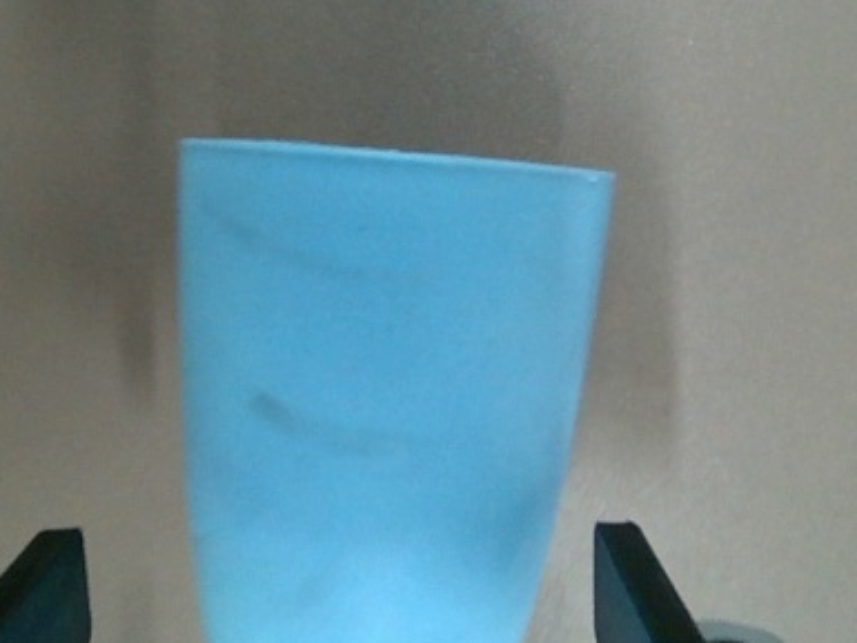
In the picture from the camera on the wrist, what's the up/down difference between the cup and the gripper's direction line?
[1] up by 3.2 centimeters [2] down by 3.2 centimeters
[1] up by 3.2 centimeters
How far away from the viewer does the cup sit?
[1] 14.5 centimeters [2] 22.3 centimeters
[1] 14.5 centimeters
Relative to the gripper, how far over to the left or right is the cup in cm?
Right by 0.8 centimeters
